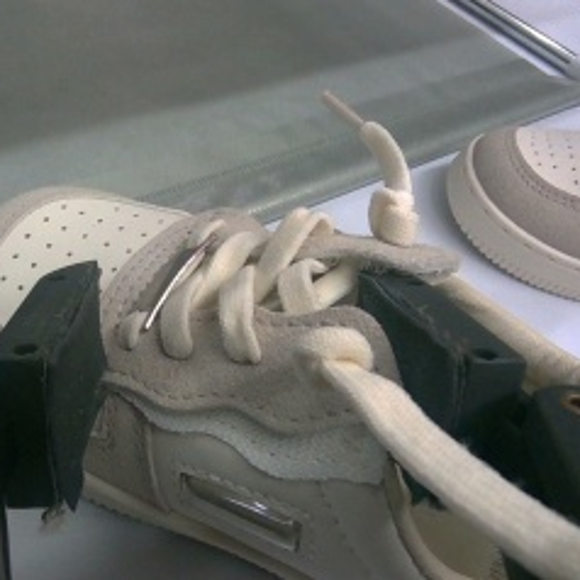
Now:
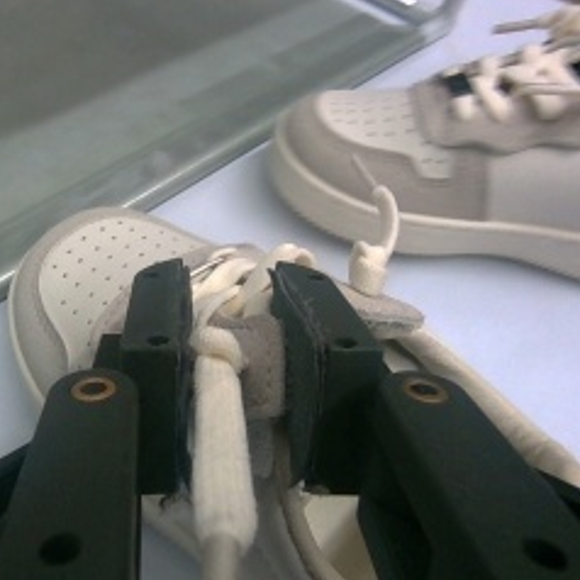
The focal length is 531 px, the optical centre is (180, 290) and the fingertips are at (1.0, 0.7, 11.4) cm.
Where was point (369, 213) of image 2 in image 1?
[557, 259]
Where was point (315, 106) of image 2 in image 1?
[514, 142]
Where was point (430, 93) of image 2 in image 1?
out of view
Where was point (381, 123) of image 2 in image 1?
out of view
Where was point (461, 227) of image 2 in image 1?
out of view
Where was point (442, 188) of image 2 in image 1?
out of view
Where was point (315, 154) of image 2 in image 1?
[511, 194]
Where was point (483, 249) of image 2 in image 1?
out of view
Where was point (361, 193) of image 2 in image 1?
[555, 240]
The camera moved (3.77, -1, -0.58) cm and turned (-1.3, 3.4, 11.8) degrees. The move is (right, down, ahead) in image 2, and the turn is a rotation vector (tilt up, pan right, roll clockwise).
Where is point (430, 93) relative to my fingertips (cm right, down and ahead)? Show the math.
Match in image 1: out of view, so can't triangulate
Depth by eye ~ 18.7 cm
Right of the camera = (x - centre x) * depth / focal length = (430 - 180) * 18.7 / 531 = 8.8 cm
Down from the camera = (y - centre y) * depth / focal length = (93 - 290) * 18.7 / 531 = -6.9 cm
Offset = (right, down, depth) - fingertips = (8.8, -6.9, 18.7) - (1.0, 0.7, 11.4) = (7.8, -7.6, 7.3) cm
Between the fingers? no
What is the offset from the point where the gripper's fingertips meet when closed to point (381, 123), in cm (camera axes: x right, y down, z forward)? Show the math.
Match in image 1: out of view, so can't triangulate
Depth by eye ~ 18.6 cm
Right of the camera = (x - centre x) * depth / focal length = (381 - 180) * 18.6 / 531 = 7.0 cm
Down from the camera = (y - centre y) * depth / focal length = (123 - 290) * 18.6 / 531 = -5.8 cm
Offset = (right, down, depth) - fingertips = (7.0, -5.8, 18.6) - (1.0, 0.7, 11.4) = (6.0, -6.5, 7.2) cm
Between the fingers? no
